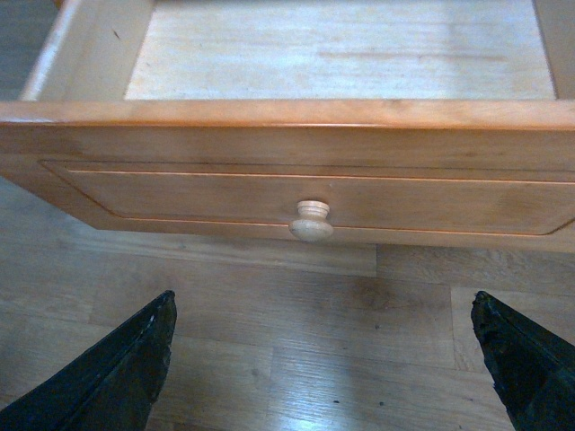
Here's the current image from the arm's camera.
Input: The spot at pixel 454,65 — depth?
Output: 27.2 cm
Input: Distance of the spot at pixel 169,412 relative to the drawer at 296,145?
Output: 46.3 cm
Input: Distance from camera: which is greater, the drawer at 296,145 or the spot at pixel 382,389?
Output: The spot at pixel 382,389
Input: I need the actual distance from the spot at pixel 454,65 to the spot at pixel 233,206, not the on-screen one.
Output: 20.2 cm
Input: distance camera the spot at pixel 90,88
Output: 25.1 cm
